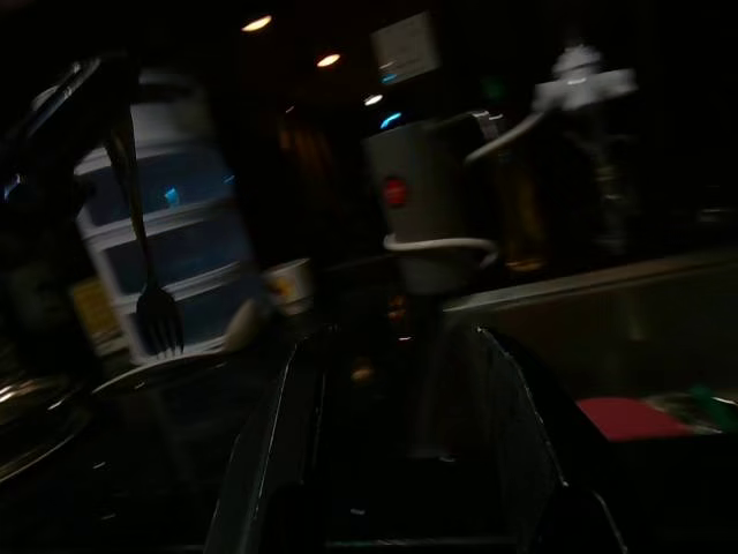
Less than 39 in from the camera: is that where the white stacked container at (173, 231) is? Yes
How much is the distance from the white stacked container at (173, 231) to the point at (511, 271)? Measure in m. 0.490 m
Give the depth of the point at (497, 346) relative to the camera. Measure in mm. It's roughly 101 mm from the lens.
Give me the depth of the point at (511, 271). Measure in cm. It's about 65.6 cm away.
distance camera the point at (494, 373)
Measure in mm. It's about 100 mm away.
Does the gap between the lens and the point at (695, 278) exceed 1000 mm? No
